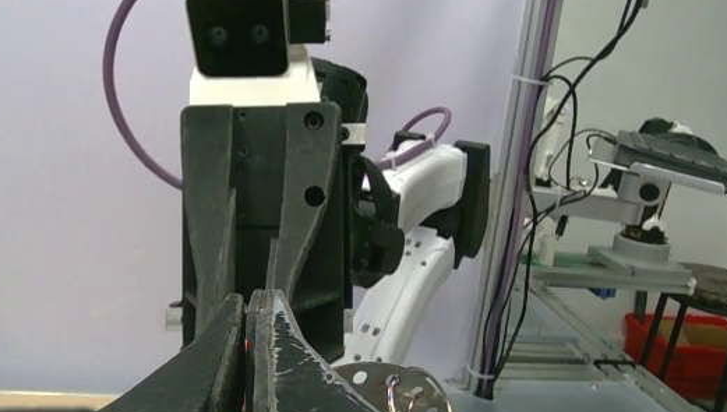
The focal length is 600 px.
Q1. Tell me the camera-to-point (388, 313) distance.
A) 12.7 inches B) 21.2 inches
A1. B)

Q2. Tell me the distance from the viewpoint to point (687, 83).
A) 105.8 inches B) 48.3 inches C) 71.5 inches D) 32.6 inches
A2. A)

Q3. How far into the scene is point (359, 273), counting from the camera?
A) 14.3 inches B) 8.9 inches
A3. A)

